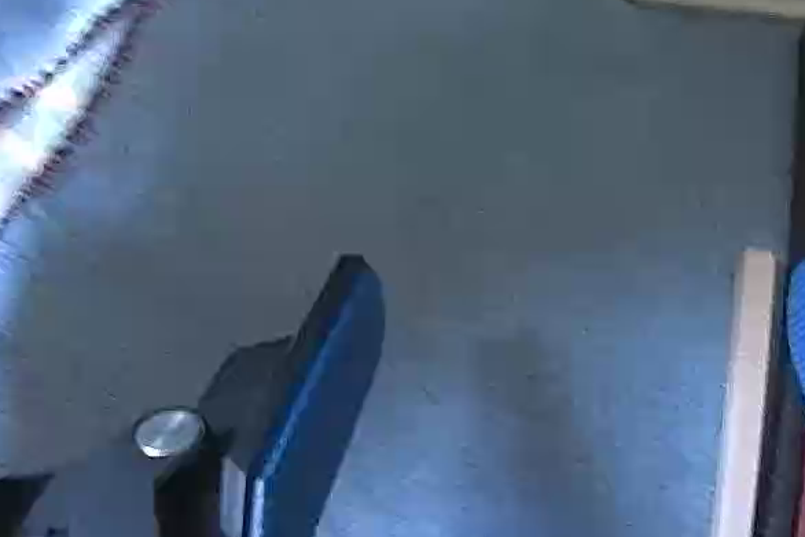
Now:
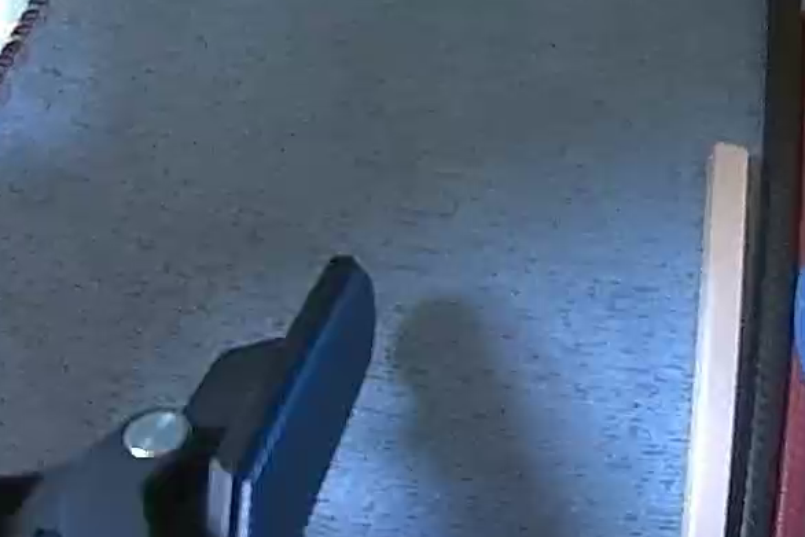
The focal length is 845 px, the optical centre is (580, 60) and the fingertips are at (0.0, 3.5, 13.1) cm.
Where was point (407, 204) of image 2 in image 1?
[458, 291]
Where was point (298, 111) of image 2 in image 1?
[359, 199]
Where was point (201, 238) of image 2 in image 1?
[265, 313]
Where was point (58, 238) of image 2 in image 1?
[127, 310]
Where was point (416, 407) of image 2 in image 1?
[459, 467]
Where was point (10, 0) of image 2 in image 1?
[79, 74]
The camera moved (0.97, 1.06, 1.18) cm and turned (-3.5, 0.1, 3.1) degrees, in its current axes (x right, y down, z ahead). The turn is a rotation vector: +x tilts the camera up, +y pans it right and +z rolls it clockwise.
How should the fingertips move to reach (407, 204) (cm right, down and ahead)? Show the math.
In image 1: (458, 291)
Lens distortion: small
Corrected for the turn = (458, 291) rotated by (3.5, -0.1, -3.1) degrees = (469, 243)
Parallax in x = 469 - 407 = 62 px
Pixels from centre = 469 - 580 = -111 px
Depth = (focal length * move right - pixels from centre * move ahead) / parallax = (845 * 0.97 - (-111) * 1.18) / 62 = (819.65 - (-130.98)) / 62 = 950.63 / 62 = 15.3 cm
Right of the camera = (x - centre x) * depth / focal length = (407 - 580) * 15.3 / 845 = -3.1 cm
Down from the camera = (y - centre y) * depth / focal length = (204 - 60) * 15.3 / 845 = 2.6 cm
From the fingertips = (right, down, depth) - fingertips = (-3.1, 2.6, 15.3) - (0.0, 3.5, 13.1) = (-3.1, -0.9, 2.2) cm
Would the fingertips close on that exact spot? no
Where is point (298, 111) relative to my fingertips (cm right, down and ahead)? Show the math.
In image 1: (359, 199)
Lens distortion: small
Corrected for the turn = (359, 199) rotated by (3.5, -0.1, -3.1) degrees = (366, 158)
Parallax in x = 366 - 298 = 68 px
Pixels from centre = 366 - 580 = -214 px
Depth = (focal length * move right - pixels from centre * move ahead) / parallax = (845 * 0.97 - (-214) * 1.18) / 68 = (819.65 - (-252.52)) / 68 = 1072.17 / 68 = 15.8 cm
Right of the camera ~ -5.5 cm
Down from the camera ~ 1.0 cm
From the fingertips = (right, down, depth) - fingertips = (-5.5, 1.0, 15.8) - (0.0, 3.5, 13.1) = (-5.5, -2.5, 2.7) cm
Would the fingertips close on that exact spot? no
